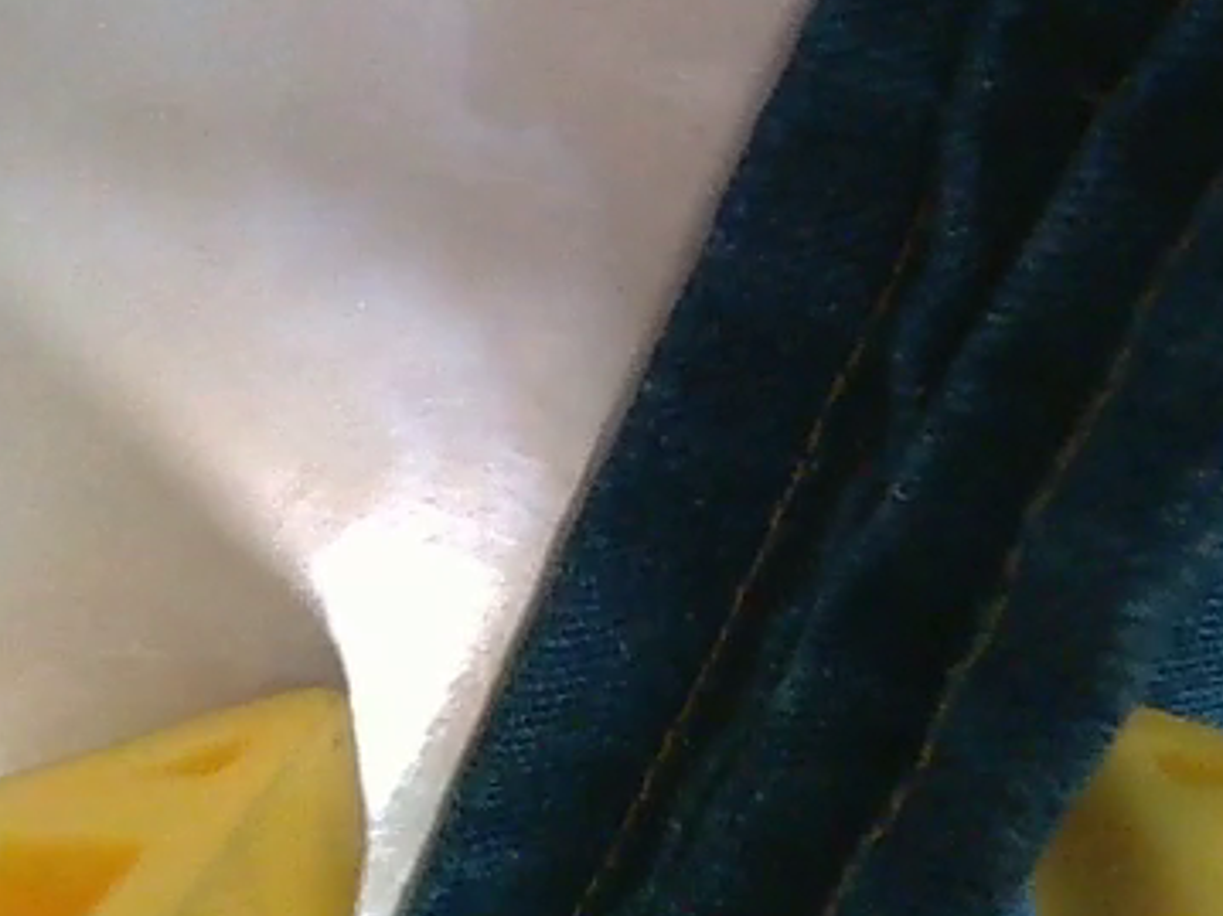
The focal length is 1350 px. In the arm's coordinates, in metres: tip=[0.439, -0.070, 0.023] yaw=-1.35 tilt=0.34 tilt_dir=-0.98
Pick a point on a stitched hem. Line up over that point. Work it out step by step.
Stitched hem: at (982, 461)
Where the gripper would land: (697, 759)
Gap right in the image ≈ 0.015 m
Gap up in the image ≈ 0.025 m
Image right, in the arm's axes = (cos(yaw), sin(yaw)) = (cos(-1.35), sin(-1.35)) = (0.219, -0.976)
Image up, in the arm's axes = (-sin(yaw), cos(yaw)) = (0.976, 0.219)
Move = gap right · image right + gap up · image up = 0.015 · (0.219, -0.976) + 0.025 · (0.976, 0.219) = (0.028, -0.009) m
New position = tip + move = (0.439, -0.070) + (0.028, -0.009) = (0.467, -0.079) m
Distance to move = √(0.028² + (-0.009)²) = 0.029 m
Lined up before moving (within 0.02 m)? 0.029 ≥ 0.02, so no
